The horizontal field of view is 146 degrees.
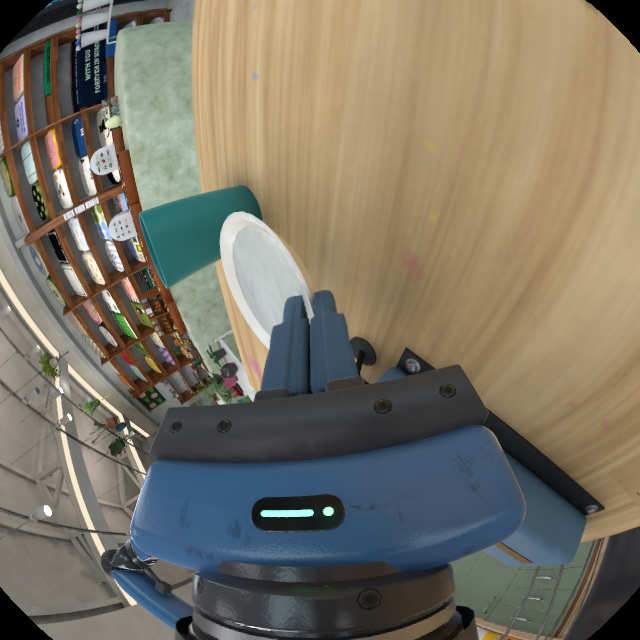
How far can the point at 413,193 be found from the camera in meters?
0.14

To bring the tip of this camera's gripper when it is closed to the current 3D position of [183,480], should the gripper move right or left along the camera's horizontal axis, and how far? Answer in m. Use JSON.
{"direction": "left", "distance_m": 0.030}

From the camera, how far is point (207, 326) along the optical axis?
210.7 centimetres

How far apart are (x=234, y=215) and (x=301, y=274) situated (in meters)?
0.07

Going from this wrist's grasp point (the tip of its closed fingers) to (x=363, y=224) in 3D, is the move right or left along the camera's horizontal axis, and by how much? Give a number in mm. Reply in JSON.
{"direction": "right", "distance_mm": 37}

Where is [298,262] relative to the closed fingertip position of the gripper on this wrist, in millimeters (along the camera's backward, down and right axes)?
(12, -29, -8)

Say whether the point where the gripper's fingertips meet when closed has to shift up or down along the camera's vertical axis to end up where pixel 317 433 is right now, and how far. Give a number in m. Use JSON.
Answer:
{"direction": "down", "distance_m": 0.031}

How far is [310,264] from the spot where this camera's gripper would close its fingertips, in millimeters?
113

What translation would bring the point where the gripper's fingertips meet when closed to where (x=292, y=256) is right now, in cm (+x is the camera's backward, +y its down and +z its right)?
(2.0, -3.0, -1.1)

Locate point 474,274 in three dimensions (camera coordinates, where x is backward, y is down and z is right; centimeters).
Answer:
(-13.3, -2.8, 9.5)

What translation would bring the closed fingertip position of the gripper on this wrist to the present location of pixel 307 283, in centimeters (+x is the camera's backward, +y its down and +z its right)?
(1.6, -1.6, -0.3)

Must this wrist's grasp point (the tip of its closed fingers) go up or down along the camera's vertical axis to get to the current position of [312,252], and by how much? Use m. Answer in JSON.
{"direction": "up", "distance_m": 0.062}

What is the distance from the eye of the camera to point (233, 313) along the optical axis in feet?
1.84

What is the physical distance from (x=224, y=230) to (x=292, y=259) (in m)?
0.09

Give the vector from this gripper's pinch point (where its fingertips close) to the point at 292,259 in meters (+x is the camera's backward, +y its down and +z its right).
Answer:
(0.022, -0.028, -0.010)

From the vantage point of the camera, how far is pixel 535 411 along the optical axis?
0.426 ft

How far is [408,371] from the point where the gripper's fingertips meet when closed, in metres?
0.12

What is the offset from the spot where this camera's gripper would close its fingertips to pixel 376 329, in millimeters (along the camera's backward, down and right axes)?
(-74, 13, 56)

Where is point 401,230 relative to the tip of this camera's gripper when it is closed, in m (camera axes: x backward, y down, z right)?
(-0.005, -0.057, 0.060)

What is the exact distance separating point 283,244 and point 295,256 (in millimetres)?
13
